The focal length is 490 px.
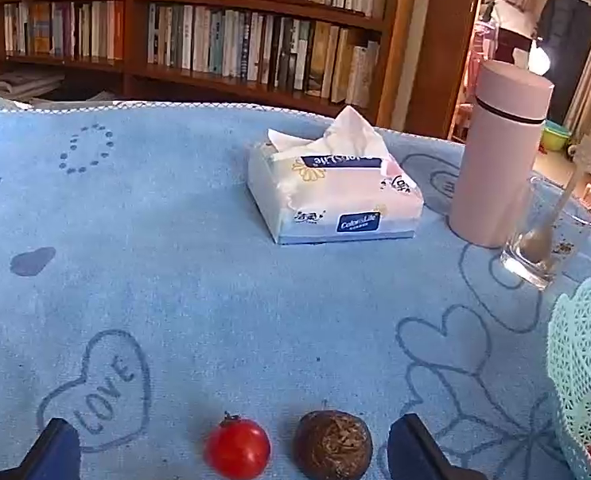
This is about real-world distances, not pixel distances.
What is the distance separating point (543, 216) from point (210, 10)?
1.263 meters

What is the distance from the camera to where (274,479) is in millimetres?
211

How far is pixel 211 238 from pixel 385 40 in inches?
38.26

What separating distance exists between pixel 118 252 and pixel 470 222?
11.75 inches

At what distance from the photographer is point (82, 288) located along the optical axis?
0.288 m

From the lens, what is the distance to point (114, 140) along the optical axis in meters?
0.445

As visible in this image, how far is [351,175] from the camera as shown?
1.240 ft

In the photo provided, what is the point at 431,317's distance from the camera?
0.324 metres

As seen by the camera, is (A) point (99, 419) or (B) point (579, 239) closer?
(A) point (99, 419)

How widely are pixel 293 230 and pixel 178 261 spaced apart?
0.088 meters

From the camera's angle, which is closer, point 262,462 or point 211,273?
point 262,462

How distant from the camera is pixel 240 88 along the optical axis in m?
1.387

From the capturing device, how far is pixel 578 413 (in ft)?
0.893

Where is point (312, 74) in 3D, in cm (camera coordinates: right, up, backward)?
(5.7, 46.6, -132.6)

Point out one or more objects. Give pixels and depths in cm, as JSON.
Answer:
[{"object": "pink flask", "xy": [497, 165], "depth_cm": 38.6}, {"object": "brown round fruit", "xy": [332, 448], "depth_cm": 21.1}, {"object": "tissue pack", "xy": [334, 201], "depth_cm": 36.5}, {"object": "spoon", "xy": [542, 245], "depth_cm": 38.4}, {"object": "cherry tomato", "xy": [236, 448], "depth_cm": 20.1}]

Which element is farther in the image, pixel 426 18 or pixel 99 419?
pixel 426 18

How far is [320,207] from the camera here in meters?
0.360

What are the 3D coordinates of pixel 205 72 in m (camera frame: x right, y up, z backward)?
(-0.266, 0.526, -1.448)
